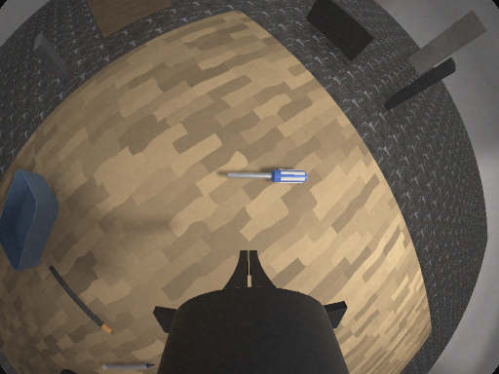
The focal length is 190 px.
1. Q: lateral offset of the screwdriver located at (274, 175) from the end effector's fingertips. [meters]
I'd say 0.029 meters right.
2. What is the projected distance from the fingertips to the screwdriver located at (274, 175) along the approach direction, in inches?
3.0 inches in the pointing direction.
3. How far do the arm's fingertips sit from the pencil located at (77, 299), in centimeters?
Approximately 24.2 centimeters.
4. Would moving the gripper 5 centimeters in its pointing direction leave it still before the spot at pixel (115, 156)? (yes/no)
Yes
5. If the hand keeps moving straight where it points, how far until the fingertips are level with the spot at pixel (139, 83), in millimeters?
The spot at pixel (139, 83): 116 millimeters.
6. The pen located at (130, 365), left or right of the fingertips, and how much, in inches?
6.5 inches left.
